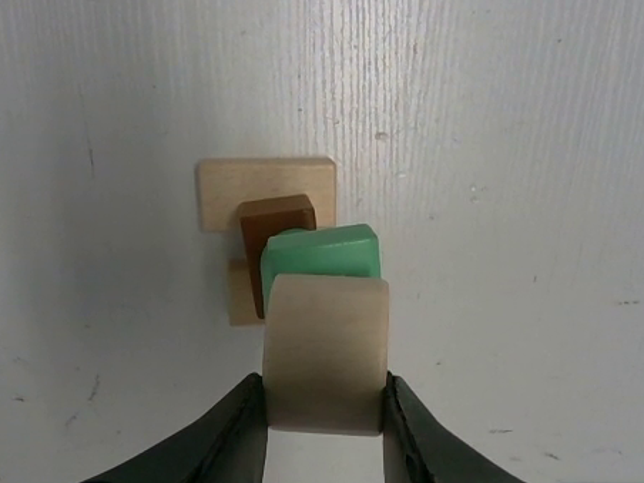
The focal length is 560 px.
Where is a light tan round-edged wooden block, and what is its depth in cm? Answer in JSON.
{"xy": [325, 341], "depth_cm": 14.2}
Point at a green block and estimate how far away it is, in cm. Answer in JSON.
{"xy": [341, 251], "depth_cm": 15.5}
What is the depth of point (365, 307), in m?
0.144
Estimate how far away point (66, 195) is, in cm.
24.5
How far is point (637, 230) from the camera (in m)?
0.297
